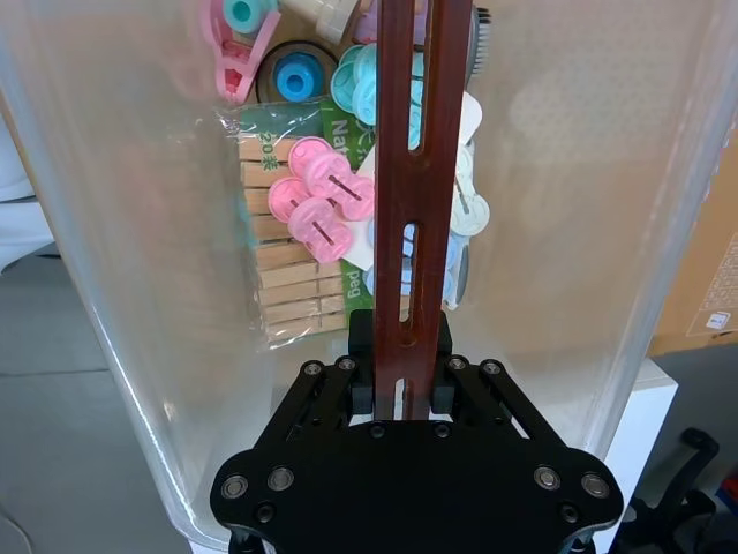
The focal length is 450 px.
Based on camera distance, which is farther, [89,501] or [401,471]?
[89,501]

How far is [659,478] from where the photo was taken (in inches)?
61.25

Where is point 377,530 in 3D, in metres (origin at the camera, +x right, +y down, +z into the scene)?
(0.002, 0.055, 0.099)

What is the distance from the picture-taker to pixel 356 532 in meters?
0.099

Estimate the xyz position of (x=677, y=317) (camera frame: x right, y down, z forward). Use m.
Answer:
(0.315, 0.041, 0.454)

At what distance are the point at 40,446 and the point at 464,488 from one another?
1295 mm

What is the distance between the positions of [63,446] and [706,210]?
51.70 inches

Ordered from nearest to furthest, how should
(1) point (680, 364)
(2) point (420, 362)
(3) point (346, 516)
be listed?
1. (3) point (346, 516)
2. (2) point (420, 362)
3. (1) point (680, 364)

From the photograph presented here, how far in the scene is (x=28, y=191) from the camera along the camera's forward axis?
432 millimetres

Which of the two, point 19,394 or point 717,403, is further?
point 717,403

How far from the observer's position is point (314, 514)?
0.103 meters

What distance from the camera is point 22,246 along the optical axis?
0.460 metres

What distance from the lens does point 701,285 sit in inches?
17.17

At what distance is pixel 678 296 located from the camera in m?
0.438

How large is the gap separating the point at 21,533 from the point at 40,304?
2.439 feet

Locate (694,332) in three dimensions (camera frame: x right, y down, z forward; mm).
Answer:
(343, 58, 469)

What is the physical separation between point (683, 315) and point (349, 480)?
18.60 inches

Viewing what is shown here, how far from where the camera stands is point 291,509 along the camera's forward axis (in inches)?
4.08

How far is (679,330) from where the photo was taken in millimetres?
465

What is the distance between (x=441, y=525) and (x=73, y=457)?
4.246 feet

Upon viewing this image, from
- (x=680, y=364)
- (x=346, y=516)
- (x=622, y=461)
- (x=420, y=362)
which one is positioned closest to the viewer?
(x=346, y=516)

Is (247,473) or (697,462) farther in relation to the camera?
(697,462)

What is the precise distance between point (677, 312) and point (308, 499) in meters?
0.475
